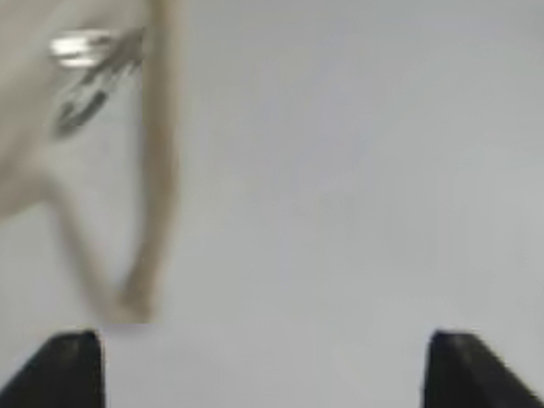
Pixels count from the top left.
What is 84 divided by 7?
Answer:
12
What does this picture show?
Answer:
A blurry view of a pale grey surface with a beige item, which has a loop and a shiny metal piece, at the upper left, and two dark gripper tips at the bottom corners.
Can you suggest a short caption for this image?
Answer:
Beige looped item on a pale surface
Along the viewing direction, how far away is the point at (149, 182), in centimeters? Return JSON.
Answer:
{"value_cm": 29.9}
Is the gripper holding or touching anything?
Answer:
Nothing that can be seen
